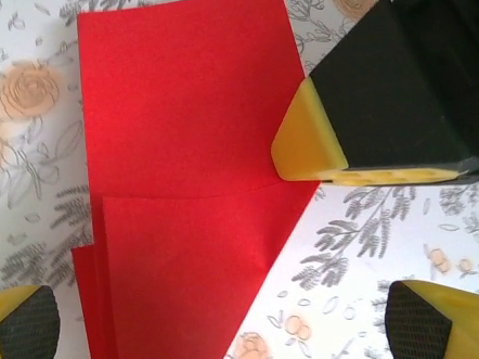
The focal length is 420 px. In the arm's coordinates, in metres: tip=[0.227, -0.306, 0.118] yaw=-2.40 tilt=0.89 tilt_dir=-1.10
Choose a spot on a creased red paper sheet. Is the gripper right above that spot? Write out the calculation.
Creased red paper sheet: pixel (191, 80)
Spot straight below the gripper: (164, 309)
Error right in the picture ~ 0.012 m
Error up in the picture ~ 0.103 m
Picture right, in the arm's axes = (cos(yaw), sin(yaw)) = (cos(-2.40), sin(-2.40)) = (-0.737, -0.675)
Picture up, in the arm's axes = (-sin(yaw), cos(yaw)) = (0.675, -0.737)
Move = error right * picture right + error up * picture up = 0.012 * (-0.737, -0.675) + 0.103 * (0.675, -0.737) = (0.061, -0.084) m
Goal = tip + move = (0.227, -0.306) + (0.061, -0.084) = (0.288, -0.390) m
Length of the move = sqrt(0.061**2 + (-0.084)**2) = 0.104 m
Lined up (within 0.02 m)? 0.104 >= 0.02, so no
